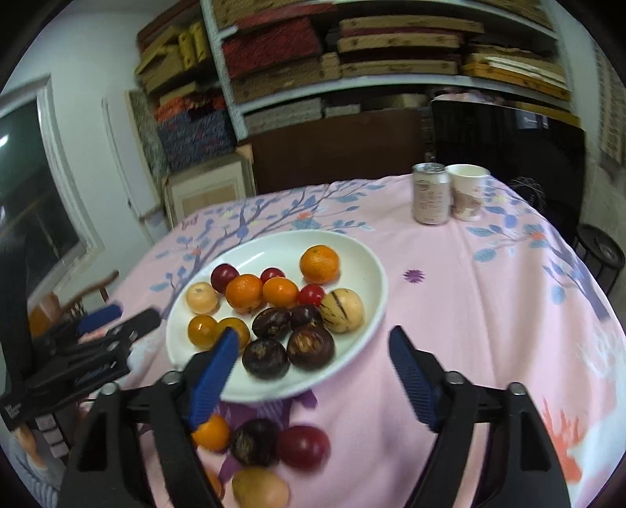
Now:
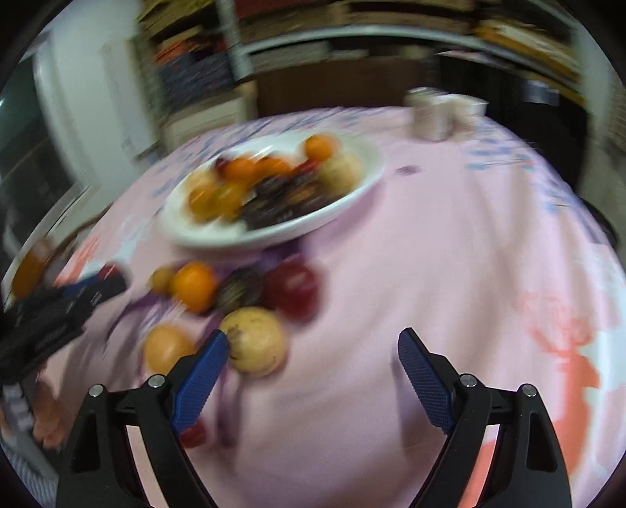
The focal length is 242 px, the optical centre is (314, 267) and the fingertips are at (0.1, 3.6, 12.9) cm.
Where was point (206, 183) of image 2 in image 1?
[207, 300]
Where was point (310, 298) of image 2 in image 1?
[316, 458]
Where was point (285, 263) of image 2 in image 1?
[292, 428]
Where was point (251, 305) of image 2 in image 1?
[259, 464]
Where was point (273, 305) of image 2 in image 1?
[282, 460]
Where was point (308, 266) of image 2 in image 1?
[315, 423]
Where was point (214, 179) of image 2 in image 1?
[216, 294]
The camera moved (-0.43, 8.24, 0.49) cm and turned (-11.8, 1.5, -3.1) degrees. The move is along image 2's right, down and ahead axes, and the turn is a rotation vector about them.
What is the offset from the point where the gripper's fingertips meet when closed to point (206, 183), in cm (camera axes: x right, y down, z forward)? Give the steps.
Same point in image 1: (207, 300)
Lens distortion: too large to triangulate
Depth by eye ≈ 26.4 cm
Right of the camera ≈ -13.3 cm
Down from the camera ≈ -10.3 cm
Offset = (right, down, depth) - fingertips = (-13.3, -10.3, 26.4) - (0.1, 3.6, 12.9) = (-13.4, -13.9, 13.5) cm
Between the fingers? no
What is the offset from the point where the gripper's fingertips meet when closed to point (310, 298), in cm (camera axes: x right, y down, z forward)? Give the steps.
Same point in image 1: (316, 458)
Lens distortion: too large to triangulate
Depth by eye ≈ 13.9 cm
Right of the camera = (x - centre x) × depth / focal length = (310 - 314) × 13.9 / 242 = -0.2 cm
Down from the camera = (y - centre y) × depth / focal length = (298 - 267) × 13.9 / 242 = 1.8 cm
Offset = (right, down, depth) - fingertips = (-0.2, 1.8, 13.9) - (0.1, 3.6, 12.9) = (-0.3, -1.8, 1.0) cm
Between the fingers? maybe
